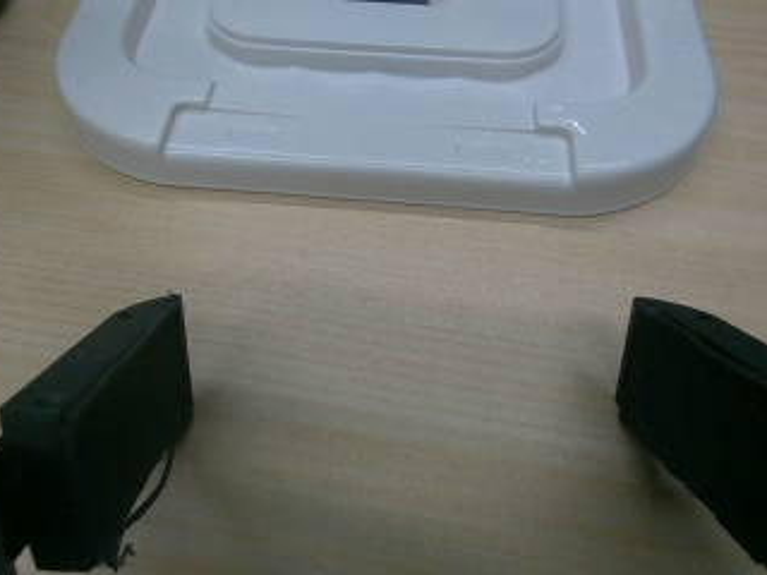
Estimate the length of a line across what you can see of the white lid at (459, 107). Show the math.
Physical size ≈ 15.5 cm
Edge pixels: (68, 107), (713, 107)
Size in the image = 713 − 68 = 645 px
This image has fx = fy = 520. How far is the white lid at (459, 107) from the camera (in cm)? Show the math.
Distance = focal length × physical size / size in the image = 520 × 15.5 / 645 = 12.5 cm
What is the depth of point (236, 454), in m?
0.100
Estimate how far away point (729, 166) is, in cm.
13.3
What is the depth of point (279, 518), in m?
0.094
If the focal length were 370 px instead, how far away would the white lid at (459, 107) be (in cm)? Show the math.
Distance = focal length × physical size / size in the image = 370 × 15.5 / 645 = 8.9 cm
